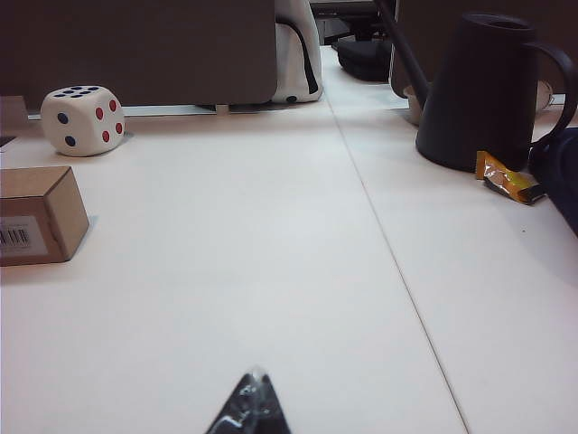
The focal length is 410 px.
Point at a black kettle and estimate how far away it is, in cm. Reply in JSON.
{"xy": [479, 104], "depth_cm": 49.0}
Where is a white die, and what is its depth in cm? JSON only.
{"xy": [83, 117], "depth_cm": 55.1}
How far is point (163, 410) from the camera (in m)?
0.24
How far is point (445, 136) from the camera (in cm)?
52.7
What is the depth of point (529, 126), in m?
0.50
